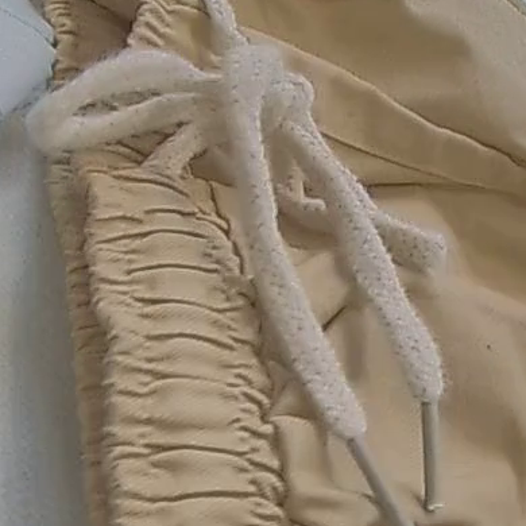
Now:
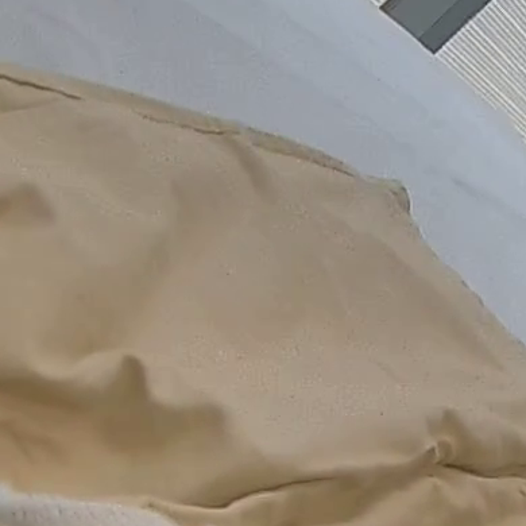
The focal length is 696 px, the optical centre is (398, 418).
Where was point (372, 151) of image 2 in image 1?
out of view
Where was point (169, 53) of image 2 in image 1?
out of view
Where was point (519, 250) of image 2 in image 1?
out of view
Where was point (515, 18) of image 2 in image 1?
out of view
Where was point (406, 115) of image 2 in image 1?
out of view
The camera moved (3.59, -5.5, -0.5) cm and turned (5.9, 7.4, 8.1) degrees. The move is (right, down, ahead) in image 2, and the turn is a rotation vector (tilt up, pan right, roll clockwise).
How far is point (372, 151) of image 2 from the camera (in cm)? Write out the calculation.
Same point in image 1: out of view, so can't triangulate
Estimated depth ~ 58.8 cm
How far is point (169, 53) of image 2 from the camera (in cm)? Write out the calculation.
Same point in image 1: out of view, so can't triangulate
Estimated depth ~ 38.9 cm
